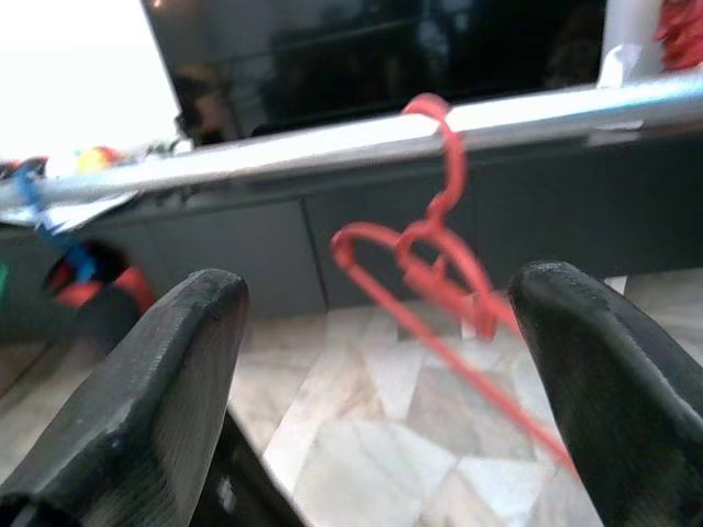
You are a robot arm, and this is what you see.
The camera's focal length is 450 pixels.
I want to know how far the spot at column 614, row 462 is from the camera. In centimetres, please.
The camera is separated from the spot at column 614, row 462 by 6.7 cm.
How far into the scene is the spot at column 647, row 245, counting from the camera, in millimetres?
From the viewpoint of this photo, the spot at column 647, row 245 is 974 mm away.
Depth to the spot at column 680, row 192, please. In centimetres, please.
In camera coordinates, the spot at column 680, row 192 has a depth of 90.5 cm.
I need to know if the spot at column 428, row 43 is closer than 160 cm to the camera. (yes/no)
Yes.
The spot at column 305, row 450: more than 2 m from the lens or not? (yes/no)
No.
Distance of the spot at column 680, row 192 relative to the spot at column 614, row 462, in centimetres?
Taking depth into account, the spot at column 614, row 462 and the spot at column 680, row 192 are 105.7 cm apart.
